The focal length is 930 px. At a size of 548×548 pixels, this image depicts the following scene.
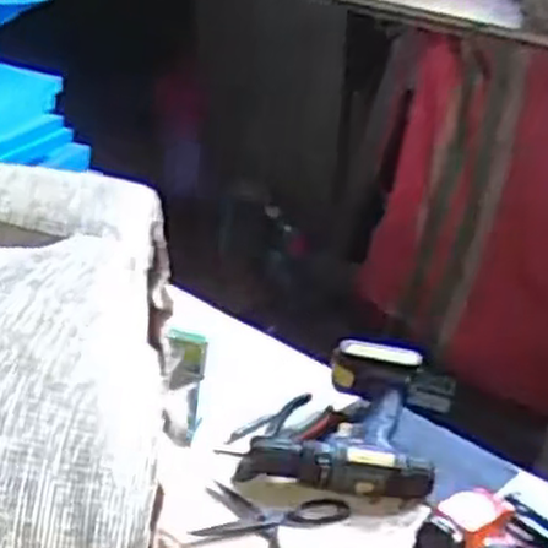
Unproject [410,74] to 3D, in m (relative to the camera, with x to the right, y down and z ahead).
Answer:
(0.232, -0.349, 1.781)

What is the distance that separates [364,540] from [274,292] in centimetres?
116.3

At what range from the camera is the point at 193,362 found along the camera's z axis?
123.3cm

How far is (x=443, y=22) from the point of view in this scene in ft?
5.765

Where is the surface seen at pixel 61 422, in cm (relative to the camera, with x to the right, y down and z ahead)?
(-9.0, 6.3, 38.7)

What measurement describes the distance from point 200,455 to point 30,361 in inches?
27.28

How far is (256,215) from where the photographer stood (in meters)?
2.199

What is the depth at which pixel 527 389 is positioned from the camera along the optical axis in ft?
6.414

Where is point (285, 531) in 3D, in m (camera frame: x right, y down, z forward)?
(0.012, 0.283, 1.014)

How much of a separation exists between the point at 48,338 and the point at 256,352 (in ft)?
2.737

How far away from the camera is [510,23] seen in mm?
1696

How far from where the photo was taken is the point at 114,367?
3.708ft

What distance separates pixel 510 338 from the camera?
6.428 ft

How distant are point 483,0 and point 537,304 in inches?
22.58

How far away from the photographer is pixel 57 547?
31.7 centimetres

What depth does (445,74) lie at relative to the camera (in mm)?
1777
